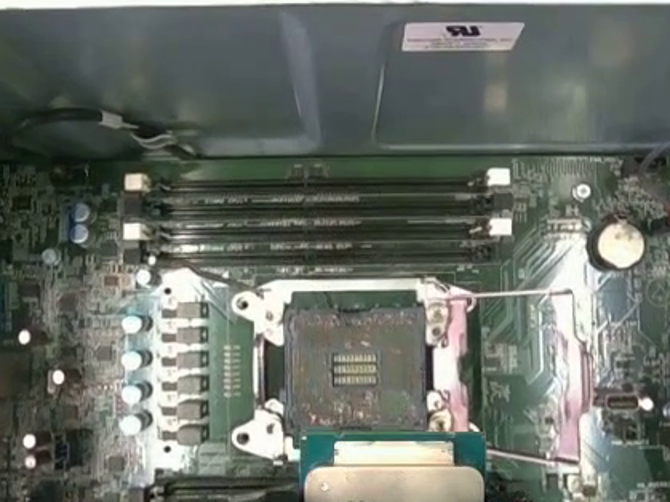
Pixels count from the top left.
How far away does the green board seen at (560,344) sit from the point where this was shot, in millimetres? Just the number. 266
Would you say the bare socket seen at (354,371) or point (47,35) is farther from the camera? bare socket seen at (354,371)
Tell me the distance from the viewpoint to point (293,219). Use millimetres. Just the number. 273
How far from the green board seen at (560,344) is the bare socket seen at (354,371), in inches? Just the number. 3.5
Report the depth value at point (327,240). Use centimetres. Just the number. 27.2
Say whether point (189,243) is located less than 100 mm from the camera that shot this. No.
